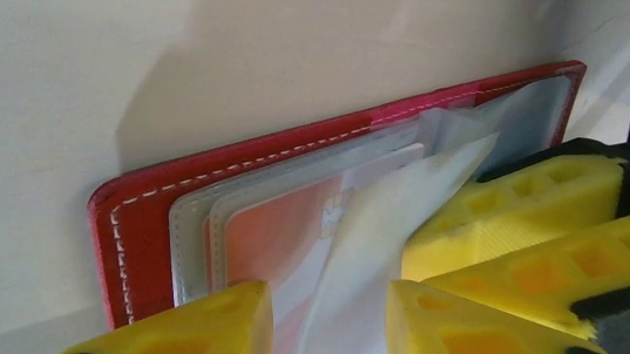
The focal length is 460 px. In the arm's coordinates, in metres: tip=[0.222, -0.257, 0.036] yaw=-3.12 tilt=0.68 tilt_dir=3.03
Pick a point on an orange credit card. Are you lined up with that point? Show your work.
Orange credit card: at (279, 244)
Going straight down, the gripper lands at: (292, 266)
Offset right in the picture ≈ -0.003 m
Offset up in the picture ≈ 0.008 m
Picture right, in the arm's axes = (cos(yaw), sin(yaw)) = (cos(-3.12), sin(-3.12)) = (-1.000, -0.022)
Picture up, in the arm's axes = (-sin(yaw), cos(yaw)) = (0.022, -1.000)
Move = offset right × picture right + offset up × picture up = -0.003 × (-1.000, -0.022) + 0.008 × (0.022, -1.000) = (0.003, -0.008) m
New position = tip + move = (0.222, -0.257) + (0.003, -0.008) = (0.225, -0.265) m
Distance to move = √(0.003² + (-0.008)²) = 0.009 m
Lined up (within 0.02 m)? 0.009 < 0.02, so yes
